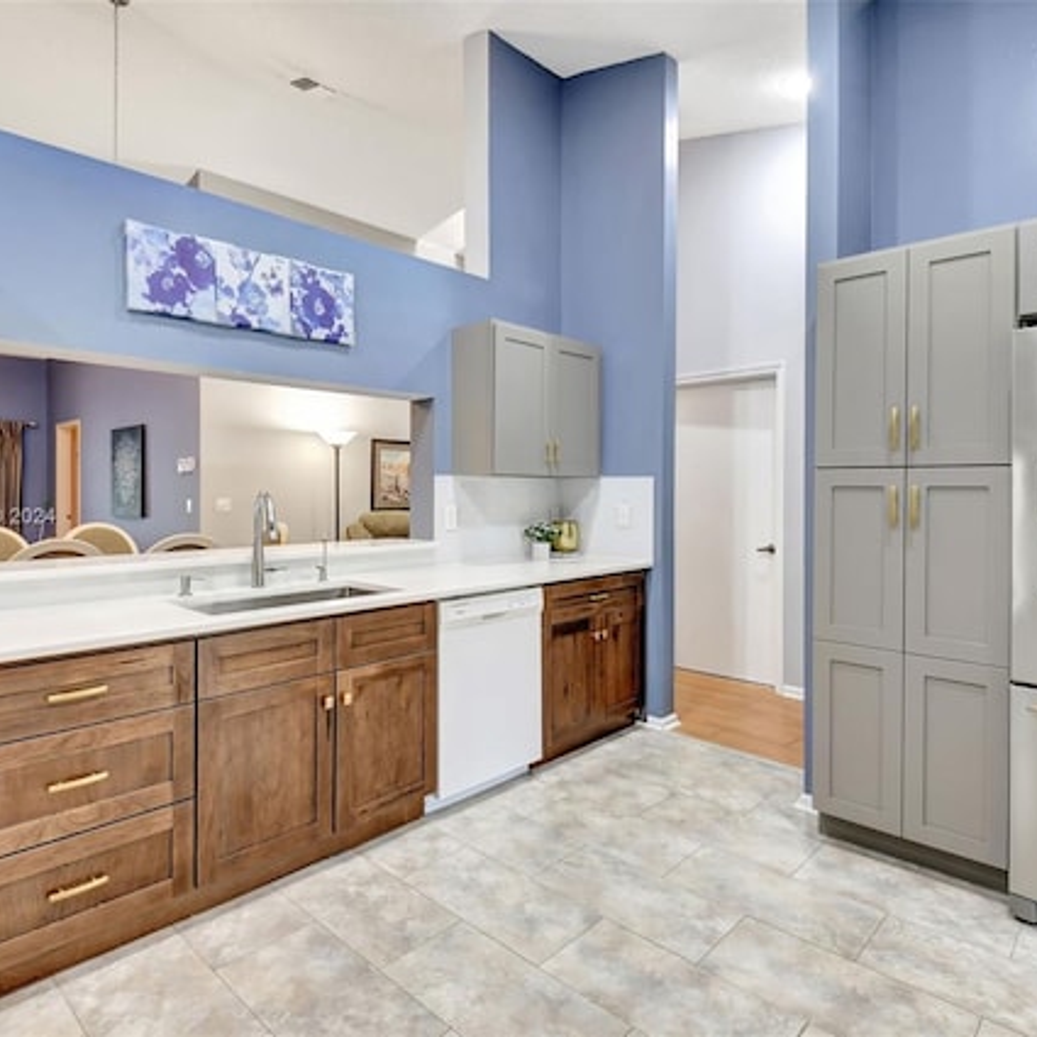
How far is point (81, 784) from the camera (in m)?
1.994
